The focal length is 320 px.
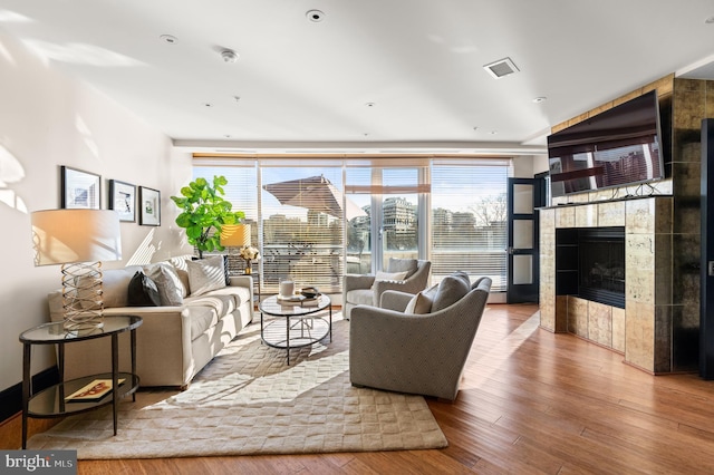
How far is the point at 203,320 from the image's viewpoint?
114 inches

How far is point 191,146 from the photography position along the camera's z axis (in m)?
4.66

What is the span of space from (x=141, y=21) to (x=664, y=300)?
14.9 feet

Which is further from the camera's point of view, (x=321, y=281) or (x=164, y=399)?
(x=321, y=281)

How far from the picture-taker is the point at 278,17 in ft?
6.59

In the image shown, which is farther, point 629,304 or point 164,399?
point 629,304

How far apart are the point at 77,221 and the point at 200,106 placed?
2.04 m

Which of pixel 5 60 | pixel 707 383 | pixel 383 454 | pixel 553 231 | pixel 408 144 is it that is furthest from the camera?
pixel 408 144

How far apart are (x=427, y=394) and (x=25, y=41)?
3.86m

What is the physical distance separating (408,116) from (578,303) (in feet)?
9.86

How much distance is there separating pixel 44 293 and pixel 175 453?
1.78 metres

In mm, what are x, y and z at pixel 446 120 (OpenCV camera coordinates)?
(1089, -1413, 3924)

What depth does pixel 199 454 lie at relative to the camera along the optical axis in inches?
70.4

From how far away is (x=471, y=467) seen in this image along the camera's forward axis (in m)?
1.69

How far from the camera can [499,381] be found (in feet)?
8.69

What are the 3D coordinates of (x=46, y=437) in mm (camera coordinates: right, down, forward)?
(-1846, 1190, 1923)

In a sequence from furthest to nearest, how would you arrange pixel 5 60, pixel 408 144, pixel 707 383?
1. pixel 408 144
2. pixel 707 383
3. pixel 5 60

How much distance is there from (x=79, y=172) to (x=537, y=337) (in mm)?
4991

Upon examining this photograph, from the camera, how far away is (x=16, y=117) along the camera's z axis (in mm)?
2314

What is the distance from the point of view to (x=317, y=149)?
15.8 feet

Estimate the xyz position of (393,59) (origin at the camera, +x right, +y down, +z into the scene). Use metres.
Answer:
(0.28, -1.40, 2.54)

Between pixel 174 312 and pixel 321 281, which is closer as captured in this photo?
pixel 174 312

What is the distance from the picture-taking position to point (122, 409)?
223cm
